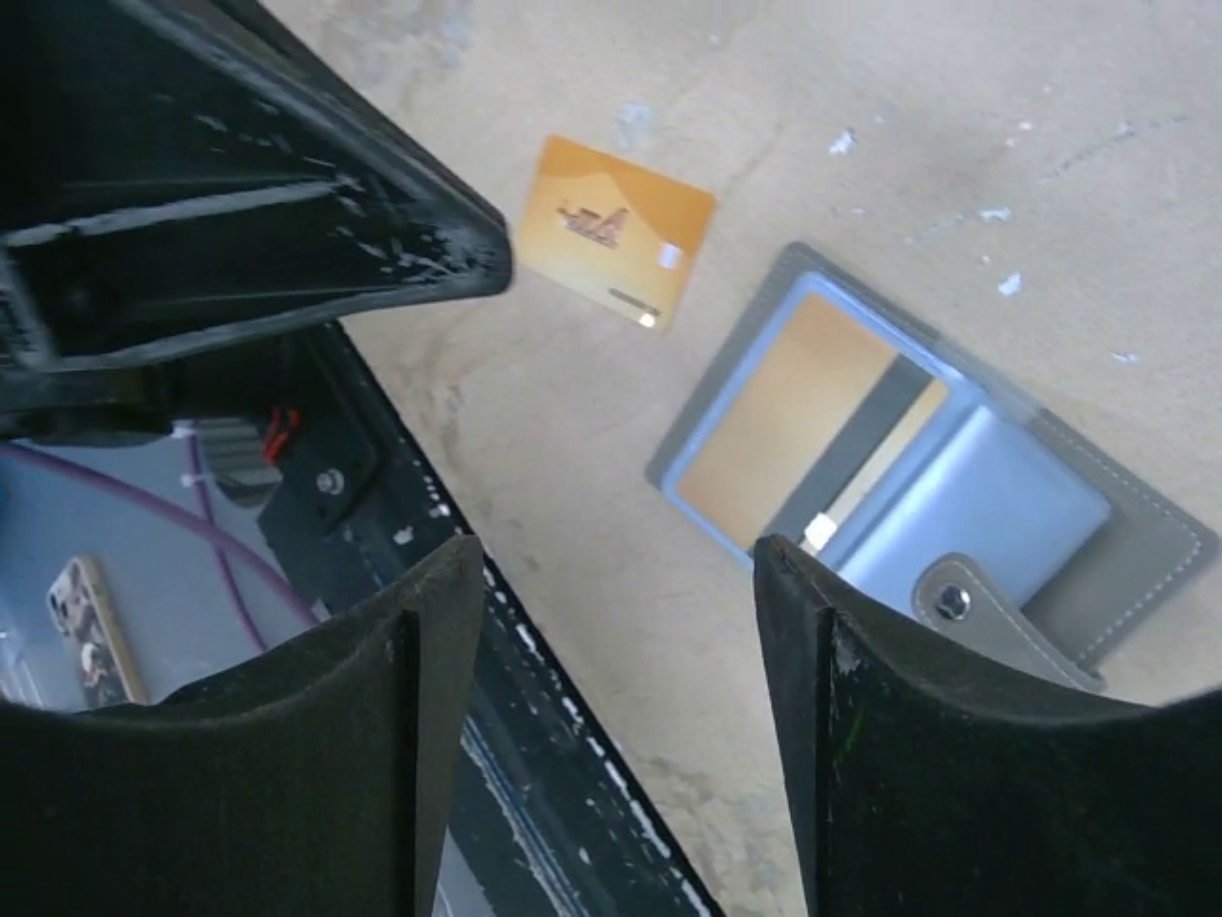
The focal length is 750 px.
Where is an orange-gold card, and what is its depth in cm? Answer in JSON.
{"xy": [613, 228], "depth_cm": 29.5}
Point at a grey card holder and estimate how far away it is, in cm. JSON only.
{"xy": [842, 430], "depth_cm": 24.1}
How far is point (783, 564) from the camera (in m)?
0.125
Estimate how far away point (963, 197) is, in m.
0.227
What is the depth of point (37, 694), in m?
0.638
